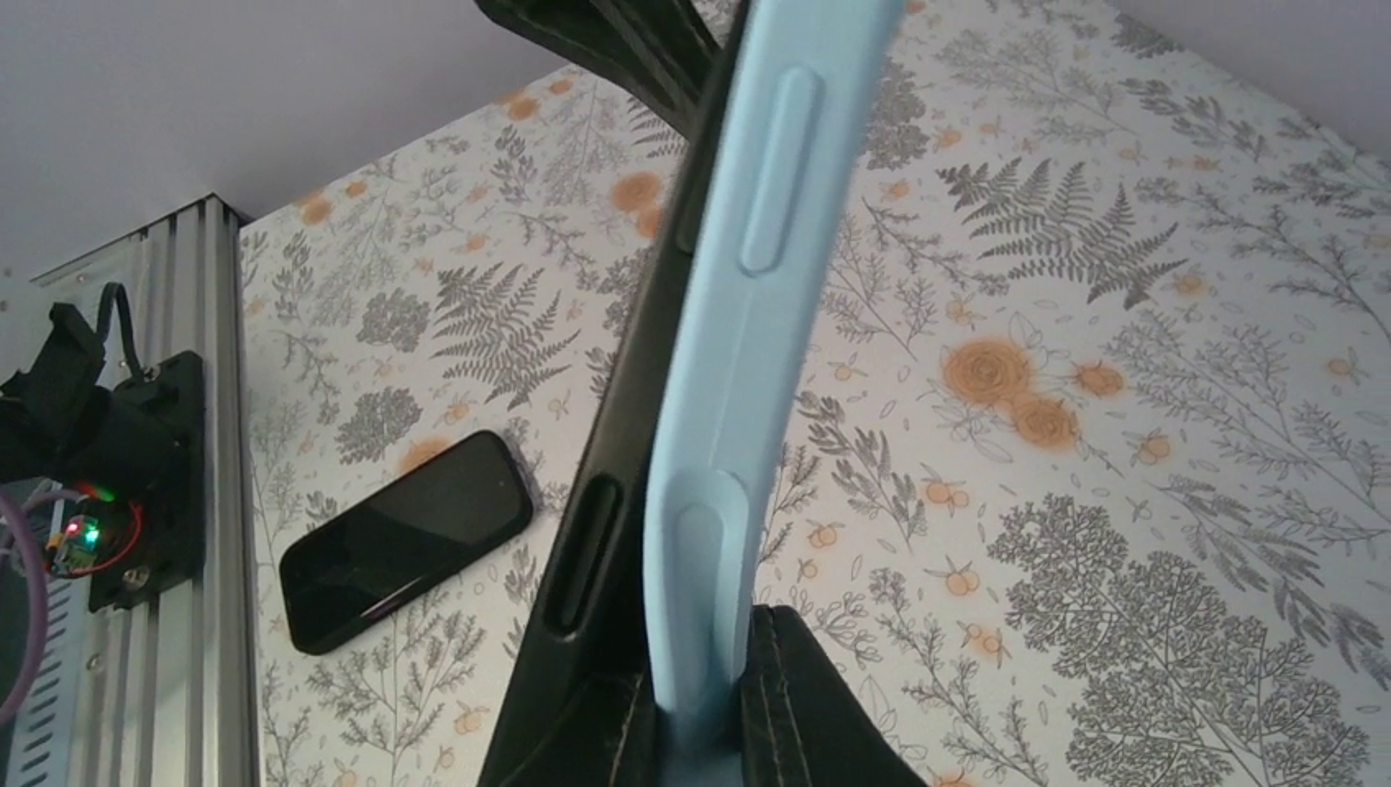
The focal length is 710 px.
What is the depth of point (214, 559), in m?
0.44
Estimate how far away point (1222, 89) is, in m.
0.45
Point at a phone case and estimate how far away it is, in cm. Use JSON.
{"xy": [748, 410], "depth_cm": 6.3}
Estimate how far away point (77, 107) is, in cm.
58.1
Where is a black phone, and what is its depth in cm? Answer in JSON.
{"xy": [404, 541], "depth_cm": 40.9}
